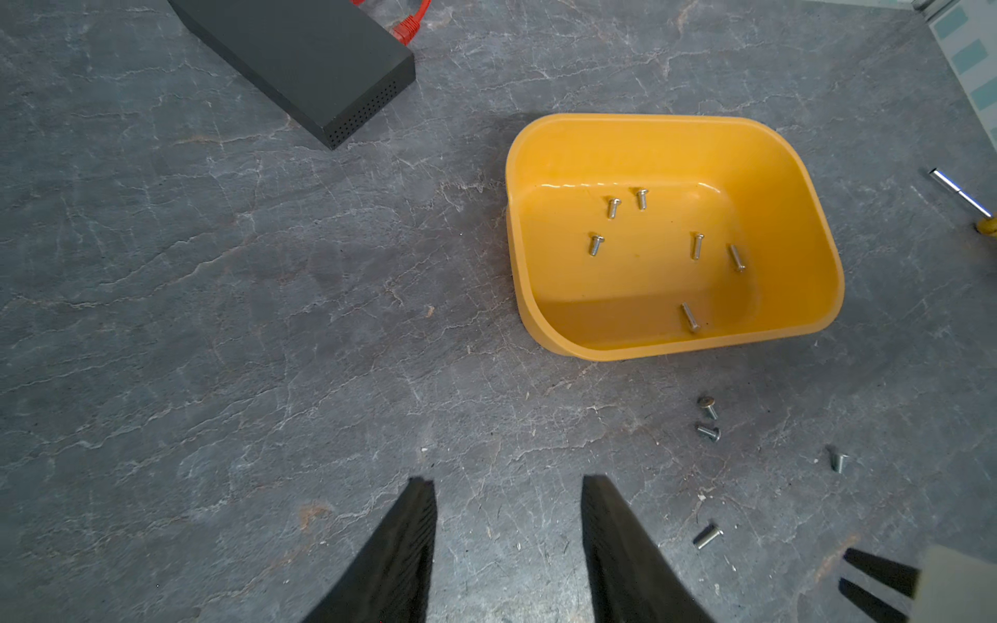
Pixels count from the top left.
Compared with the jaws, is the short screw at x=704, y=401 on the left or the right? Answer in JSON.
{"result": "right"}
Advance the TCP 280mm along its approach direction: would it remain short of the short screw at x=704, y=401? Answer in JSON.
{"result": false}
